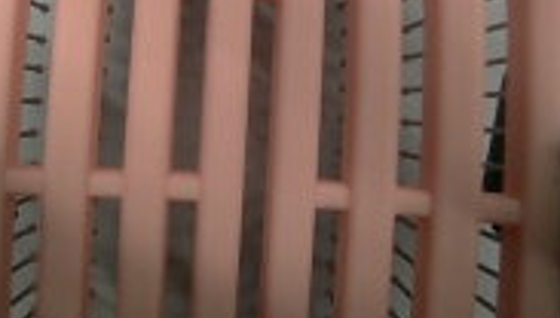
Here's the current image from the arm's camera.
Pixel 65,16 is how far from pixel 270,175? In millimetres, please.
31
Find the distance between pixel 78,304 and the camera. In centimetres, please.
7.6
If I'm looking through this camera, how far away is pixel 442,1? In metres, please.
0.079
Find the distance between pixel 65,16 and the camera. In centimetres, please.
7.5
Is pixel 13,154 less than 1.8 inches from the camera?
no
